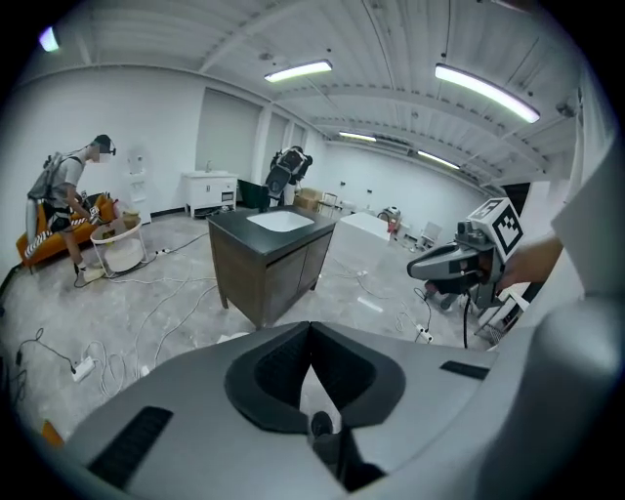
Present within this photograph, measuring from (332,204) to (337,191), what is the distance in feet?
6.58

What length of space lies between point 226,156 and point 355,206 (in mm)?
4460

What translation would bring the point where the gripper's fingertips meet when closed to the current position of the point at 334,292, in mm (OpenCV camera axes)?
(259, 393, 1423)

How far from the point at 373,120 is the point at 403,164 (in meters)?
1.90

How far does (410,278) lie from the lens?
215.8cm

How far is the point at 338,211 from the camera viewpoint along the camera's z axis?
519.0 cm

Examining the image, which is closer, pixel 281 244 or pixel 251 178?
pixel 281 244

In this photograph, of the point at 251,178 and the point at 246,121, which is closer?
the point at 246,121

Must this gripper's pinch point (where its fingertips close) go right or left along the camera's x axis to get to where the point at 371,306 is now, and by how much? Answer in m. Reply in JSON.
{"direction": "right", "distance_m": 0.656}

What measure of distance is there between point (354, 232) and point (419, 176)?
4.16 m

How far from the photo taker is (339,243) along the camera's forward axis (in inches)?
83.83

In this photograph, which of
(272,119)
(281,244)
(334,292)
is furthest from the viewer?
(272,119)

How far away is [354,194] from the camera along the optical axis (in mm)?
5224

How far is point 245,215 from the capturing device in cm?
83.9

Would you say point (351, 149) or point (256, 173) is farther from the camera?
point (351, 149)

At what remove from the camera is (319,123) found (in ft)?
12.00

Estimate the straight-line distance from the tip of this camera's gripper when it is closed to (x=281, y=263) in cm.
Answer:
59.7

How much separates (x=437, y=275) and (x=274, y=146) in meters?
4.70

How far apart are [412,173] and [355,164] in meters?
2.00

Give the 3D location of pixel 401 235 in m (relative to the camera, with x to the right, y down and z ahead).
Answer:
(3.091, -0.504, 4.459)

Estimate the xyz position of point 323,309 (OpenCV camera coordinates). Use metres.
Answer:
(0.132, 0.540, 1.308)

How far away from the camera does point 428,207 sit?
13.177ft

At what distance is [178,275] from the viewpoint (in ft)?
3.77

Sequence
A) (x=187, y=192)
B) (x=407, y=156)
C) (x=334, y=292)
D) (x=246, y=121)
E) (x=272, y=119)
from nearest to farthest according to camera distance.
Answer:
(x=334, y=292) → (x=187, y=192) → (x=246, y=121) → (x=272, y=119) → (x=407, y=156)

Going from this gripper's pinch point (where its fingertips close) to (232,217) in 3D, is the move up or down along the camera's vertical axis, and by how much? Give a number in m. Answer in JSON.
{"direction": "up", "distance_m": 0.245}

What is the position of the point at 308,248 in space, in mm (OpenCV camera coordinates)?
(-9, -14, 900)

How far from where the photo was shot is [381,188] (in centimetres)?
465.8
